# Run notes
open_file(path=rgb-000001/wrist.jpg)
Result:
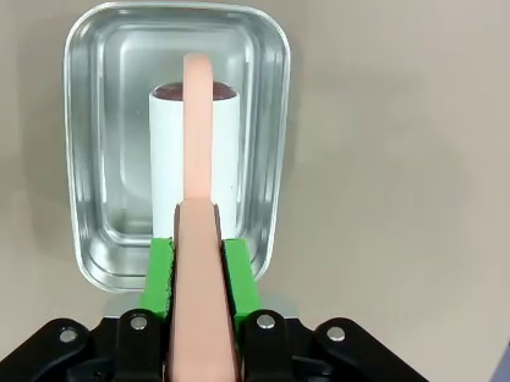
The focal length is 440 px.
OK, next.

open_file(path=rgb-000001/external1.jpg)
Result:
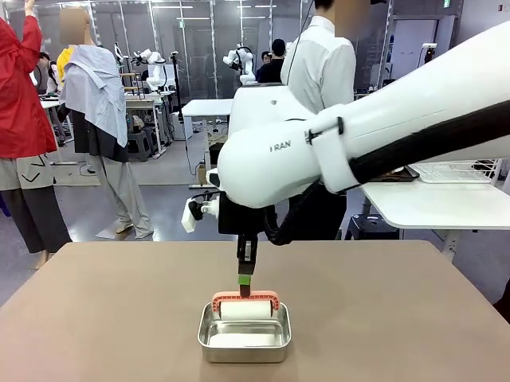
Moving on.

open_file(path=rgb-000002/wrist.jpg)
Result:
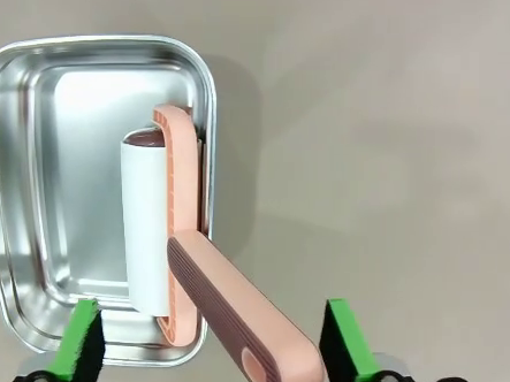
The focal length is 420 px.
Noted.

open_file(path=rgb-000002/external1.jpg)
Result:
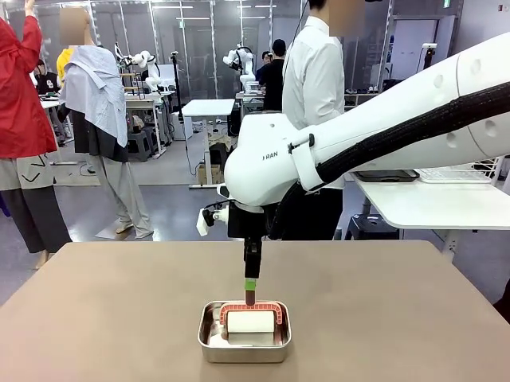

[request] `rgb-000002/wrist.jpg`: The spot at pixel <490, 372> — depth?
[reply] approx. 0.330 m
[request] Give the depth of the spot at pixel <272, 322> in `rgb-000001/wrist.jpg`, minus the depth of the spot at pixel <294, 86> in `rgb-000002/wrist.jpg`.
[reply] -0.138 m
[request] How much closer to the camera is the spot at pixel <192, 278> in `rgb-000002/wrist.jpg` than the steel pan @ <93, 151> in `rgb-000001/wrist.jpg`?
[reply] 0.111 m
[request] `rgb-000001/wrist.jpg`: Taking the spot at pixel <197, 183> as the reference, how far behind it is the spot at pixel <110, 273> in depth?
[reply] approx. 0.128 m
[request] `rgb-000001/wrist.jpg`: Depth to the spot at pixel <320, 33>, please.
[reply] approx. 0.301 m
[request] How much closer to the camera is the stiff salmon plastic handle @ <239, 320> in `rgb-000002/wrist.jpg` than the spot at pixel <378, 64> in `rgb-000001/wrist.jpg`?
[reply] 0.174 m
